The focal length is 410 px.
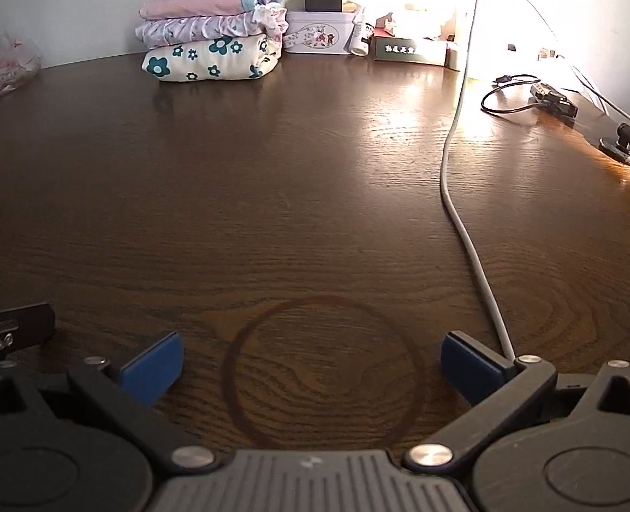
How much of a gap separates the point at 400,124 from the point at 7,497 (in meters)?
0.352

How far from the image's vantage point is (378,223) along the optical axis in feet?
0.738

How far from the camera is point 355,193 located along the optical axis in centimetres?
24.9

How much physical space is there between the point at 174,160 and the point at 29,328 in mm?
177

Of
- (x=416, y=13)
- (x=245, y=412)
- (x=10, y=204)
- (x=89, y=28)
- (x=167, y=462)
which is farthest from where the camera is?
(x=89, y=28)

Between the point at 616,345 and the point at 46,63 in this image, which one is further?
the point at 46,63

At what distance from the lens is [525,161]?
0.955 ft

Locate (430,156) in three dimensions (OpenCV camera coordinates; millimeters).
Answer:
(86, -73, 290)

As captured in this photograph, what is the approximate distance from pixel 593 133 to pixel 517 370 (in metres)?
0.397

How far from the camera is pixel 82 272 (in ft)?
0.631

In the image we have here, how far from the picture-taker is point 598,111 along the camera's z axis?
0.421 metres

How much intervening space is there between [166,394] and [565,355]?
0.167 m

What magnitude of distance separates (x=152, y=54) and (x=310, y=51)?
0.227 m

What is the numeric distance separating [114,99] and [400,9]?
43.4 centimetres

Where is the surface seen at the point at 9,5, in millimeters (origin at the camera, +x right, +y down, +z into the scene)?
(-652, -524, 562)

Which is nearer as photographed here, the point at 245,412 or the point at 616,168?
the point at 245,412

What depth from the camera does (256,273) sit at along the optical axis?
7.67 inches

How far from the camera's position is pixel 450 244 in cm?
21.1

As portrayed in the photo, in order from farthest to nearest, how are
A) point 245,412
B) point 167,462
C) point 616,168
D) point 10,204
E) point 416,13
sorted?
point 416,13
point 616,168
point 10,204
point 245,412
point 167,462

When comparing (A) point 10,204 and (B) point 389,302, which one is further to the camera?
(A) point 10,204

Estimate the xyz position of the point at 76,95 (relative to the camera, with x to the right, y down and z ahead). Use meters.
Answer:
(-0.312, -0.206, 0.441)

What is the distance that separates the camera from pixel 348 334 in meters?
0.167

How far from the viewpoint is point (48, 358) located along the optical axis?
14.9 cm
